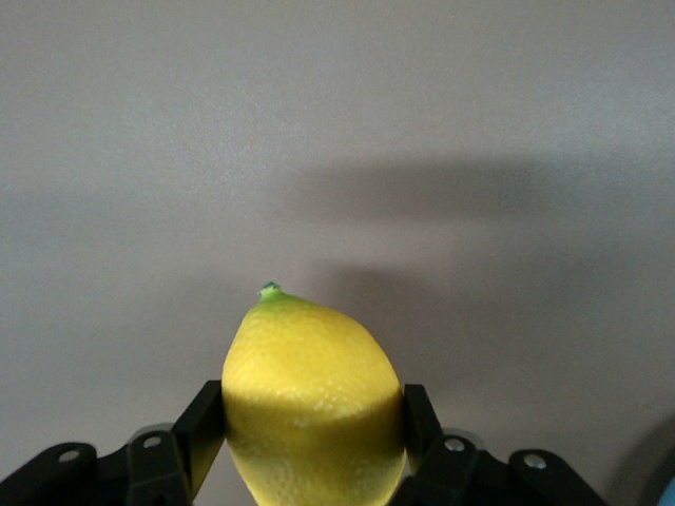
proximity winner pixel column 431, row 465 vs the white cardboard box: Not in this picture.
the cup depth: Not in view.
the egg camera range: Not in frame.
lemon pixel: column 311, row 395
